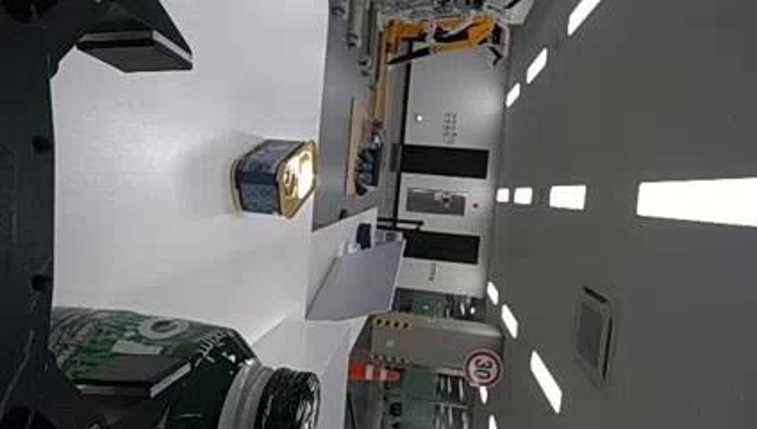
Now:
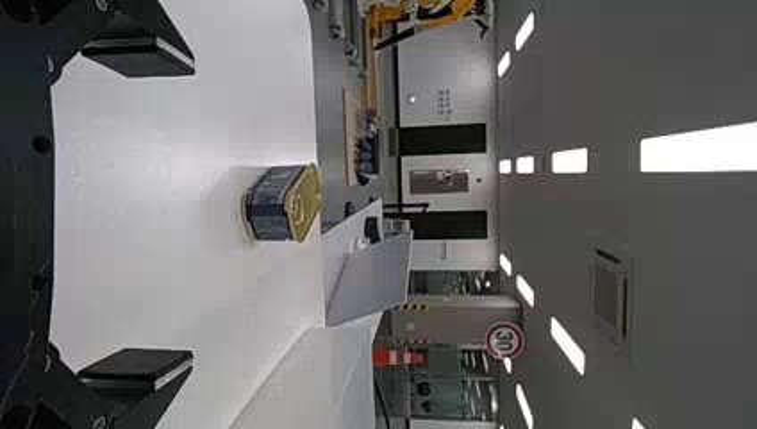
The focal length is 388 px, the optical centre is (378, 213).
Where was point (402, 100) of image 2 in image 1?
[409, 118]
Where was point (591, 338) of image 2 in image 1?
[571, 376]
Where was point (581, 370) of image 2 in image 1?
[556, 408]
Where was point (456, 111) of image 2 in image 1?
[460, 135]
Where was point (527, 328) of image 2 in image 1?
[507, 358]
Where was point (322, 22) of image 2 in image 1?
[340, 29]
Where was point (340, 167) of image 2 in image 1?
[339, 174]
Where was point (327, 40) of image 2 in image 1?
[343, 47]
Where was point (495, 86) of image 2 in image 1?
[502, 115]
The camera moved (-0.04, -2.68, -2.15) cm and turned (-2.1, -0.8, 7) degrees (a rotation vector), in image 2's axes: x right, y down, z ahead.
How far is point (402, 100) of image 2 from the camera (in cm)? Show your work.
Match in image 1: (409, 118)
Lens distortion: small
Corrected for the turn = (409, 118) rotated by (2.1, 0.8, -7) degrees = (402, 99)
Parallax in y = 99 − 100 = -1 px, too small to triangulate
Depth ≈ 1123.0 cm
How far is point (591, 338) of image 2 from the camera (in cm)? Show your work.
Match in image 1: (571, 376)
Lens distortion: small
Corrected for the turn = (571, 376) rotated by (2.1, 0.8, -7) degrees = (593, 336)
Parallax in x = 593 − 591 = 2 px, too small to triangulate
Depth ≈ 440.7 cm
